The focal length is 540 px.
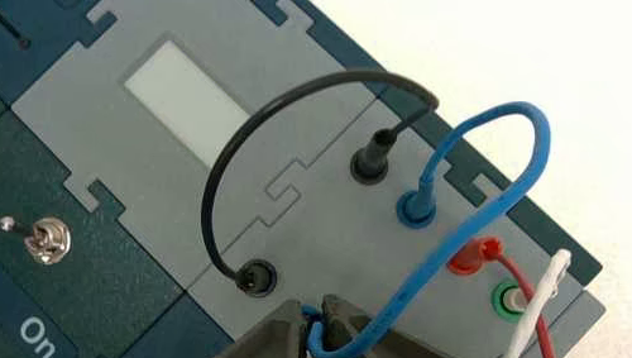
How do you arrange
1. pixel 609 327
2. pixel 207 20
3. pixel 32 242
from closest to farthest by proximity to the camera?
pixel 32 242 < pixel 207 20 < pixel 609 327

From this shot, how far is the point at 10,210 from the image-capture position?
193 mm

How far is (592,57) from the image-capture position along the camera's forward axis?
0.283m

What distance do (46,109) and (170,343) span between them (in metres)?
0.100

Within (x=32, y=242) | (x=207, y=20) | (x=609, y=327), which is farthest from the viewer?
(x=609, y=327)

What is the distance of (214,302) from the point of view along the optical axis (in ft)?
0.613

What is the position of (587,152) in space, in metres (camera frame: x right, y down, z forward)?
(0.135, -0.013, 0.278)

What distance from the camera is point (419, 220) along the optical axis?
0.629ft

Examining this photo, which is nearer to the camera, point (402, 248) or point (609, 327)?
point (402, 248)

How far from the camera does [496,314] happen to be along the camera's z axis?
0.187 meters

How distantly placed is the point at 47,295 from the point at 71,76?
8.3 centimetres

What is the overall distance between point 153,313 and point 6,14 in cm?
13.1

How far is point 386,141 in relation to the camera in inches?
6.56

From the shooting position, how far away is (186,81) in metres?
0.204

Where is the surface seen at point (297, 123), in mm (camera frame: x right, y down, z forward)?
(-7, -20, 200)

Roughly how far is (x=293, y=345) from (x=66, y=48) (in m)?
0.162

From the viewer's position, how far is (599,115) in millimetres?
279

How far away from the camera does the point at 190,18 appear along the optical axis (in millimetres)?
208

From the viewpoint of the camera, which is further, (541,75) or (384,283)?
(541,75)

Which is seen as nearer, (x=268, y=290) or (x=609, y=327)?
(x=268, y=290)

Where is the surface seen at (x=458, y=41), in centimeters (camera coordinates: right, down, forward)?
(7.1, -6.9, 28.3)

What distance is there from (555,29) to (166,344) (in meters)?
0.241

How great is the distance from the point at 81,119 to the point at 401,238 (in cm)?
12.7
